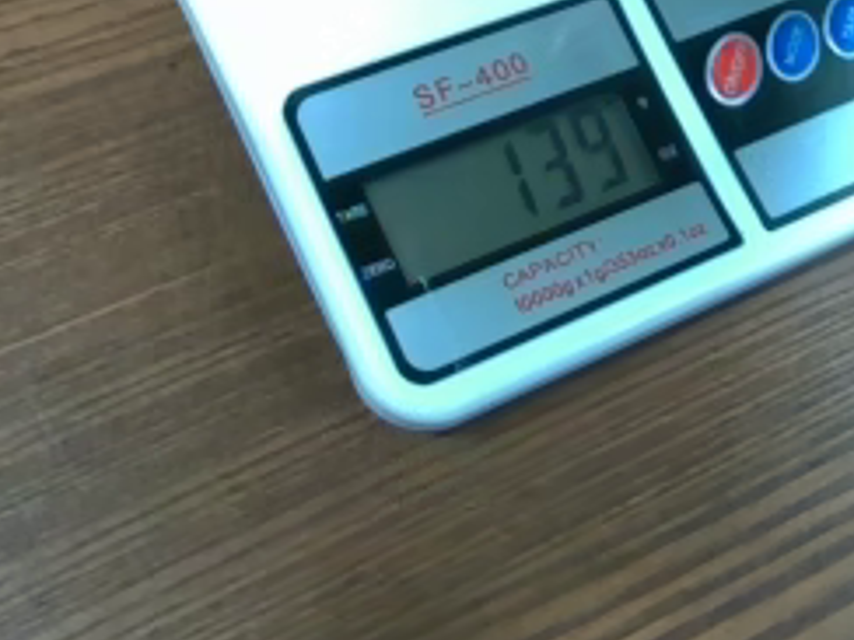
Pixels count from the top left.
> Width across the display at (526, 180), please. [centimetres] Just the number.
1.9
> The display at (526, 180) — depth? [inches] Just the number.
7.9
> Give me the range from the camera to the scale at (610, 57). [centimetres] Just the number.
21.1
